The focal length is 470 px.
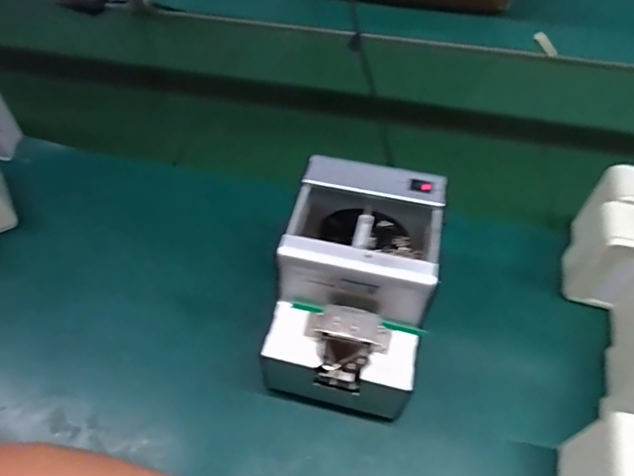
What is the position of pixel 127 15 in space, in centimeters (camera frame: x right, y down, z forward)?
(-36.4, -42.7, 88.9)

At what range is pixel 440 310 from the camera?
0.504 metres

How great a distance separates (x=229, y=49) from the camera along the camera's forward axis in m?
1.018

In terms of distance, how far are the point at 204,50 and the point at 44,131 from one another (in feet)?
1.226

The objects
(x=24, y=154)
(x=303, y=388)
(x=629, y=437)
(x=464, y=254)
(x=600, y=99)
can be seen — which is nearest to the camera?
(x=629, y=437)

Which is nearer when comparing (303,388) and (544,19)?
(303,388)

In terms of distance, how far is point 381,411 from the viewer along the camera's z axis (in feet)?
1.380

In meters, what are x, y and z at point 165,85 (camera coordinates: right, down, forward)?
(-0.260, -0.261, 0.799)

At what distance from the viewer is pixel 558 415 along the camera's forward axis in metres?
0.450

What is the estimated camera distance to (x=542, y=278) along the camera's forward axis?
0.538 metres

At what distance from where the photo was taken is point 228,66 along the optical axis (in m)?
1.067

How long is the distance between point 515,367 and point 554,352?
0.147 feet

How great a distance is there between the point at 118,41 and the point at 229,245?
18.89 inches

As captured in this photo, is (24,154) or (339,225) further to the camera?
(24,154)

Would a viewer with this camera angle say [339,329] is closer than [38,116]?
Yes

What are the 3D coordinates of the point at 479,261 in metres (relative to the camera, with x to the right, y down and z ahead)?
(0.184, 0.026, 0.543)

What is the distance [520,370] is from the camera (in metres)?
0.479

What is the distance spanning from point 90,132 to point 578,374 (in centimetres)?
79.3

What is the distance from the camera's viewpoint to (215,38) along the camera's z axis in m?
0.977

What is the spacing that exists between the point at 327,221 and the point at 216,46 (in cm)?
70.8

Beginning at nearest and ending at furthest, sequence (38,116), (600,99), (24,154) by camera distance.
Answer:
1. (24,154)
2. (38,116)
3. (600,99)

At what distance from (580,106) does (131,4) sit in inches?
34.10

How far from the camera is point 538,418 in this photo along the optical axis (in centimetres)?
44.8
